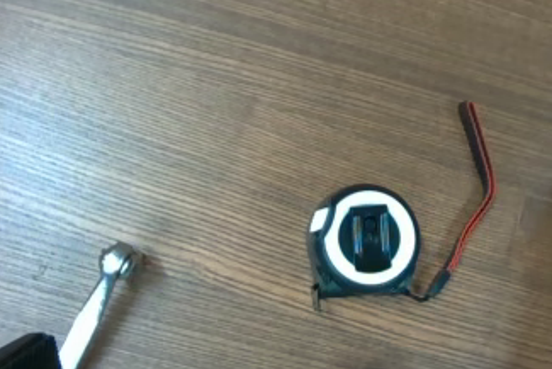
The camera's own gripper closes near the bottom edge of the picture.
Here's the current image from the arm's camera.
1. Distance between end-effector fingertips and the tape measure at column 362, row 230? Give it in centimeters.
roughly 16.8 centimetres
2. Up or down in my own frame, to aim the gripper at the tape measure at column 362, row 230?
down
